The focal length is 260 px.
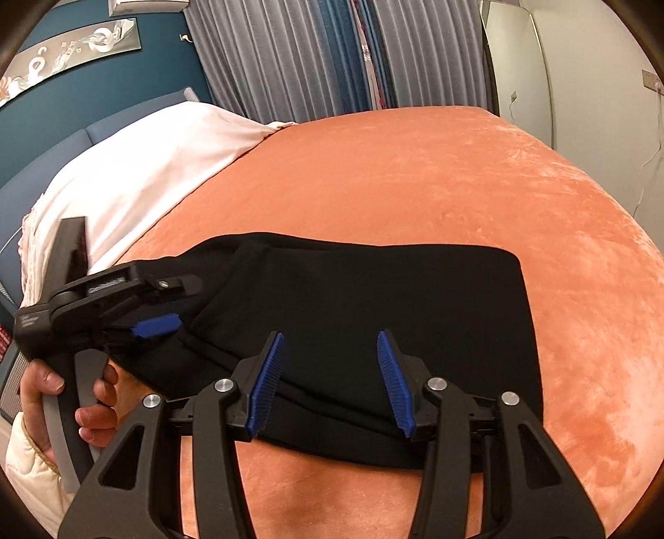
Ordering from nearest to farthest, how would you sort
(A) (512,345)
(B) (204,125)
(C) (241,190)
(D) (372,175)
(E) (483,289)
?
(A) (512,345), (E) (483,289), (D) (372,175), (C) (241,190), (B) (204,125)

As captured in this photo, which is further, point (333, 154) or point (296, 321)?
point (333, 154)

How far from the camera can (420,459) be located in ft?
0.370

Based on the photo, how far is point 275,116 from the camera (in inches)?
76.97

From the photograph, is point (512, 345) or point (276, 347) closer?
point (276, 347)

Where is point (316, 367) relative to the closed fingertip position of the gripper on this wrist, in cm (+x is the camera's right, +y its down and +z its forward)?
(-1.1, 3.0, 3.6)

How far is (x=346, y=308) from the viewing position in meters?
0.196

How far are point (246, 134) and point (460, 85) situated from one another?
158.9cm

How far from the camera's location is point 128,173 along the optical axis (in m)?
0.614

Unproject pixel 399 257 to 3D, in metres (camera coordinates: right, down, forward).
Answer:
(0.061, -0.011, 0.220)

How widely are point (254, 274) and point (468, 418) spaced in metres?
0.225

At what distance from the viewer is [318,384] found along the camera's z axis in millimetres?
154

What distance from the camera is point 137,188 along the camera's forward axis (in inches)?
24.68

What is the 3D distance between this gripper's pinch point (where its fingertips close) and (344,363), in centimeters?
4.3

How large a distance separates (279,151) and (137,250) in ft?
1.966

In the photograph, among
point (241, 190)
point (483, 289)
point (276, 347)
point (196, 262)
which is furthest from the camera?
point (241, 190)

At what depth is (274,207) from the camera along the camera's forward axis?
17.81 inches

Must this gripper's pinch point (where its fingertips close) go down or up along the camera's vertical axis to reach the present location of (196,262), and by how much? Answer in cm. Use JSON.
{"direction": "up", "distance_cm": 4.6}

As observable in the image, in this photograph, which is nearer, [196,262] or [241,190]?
[196,262]

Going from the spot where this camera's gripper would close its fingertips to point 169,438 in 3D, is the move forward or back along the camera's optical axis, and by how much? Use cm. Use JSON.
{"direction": "back", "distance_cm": 7.4}

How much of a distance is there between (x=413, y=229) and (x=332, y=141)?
25.10 inches

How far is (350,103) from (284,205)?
1.758 m

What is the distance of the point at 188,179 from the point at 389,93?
5.256 feet

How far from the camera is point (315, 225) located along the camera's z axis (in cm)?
36.2

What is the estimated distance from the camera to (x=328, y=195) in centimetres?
43.3

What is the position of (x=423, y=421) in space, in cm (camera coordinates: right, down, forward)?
(2.7, 4.5, 6.2)

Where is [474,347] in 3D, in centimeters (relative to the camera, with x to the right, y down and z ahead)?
(9.6, 5.1, 14.5)
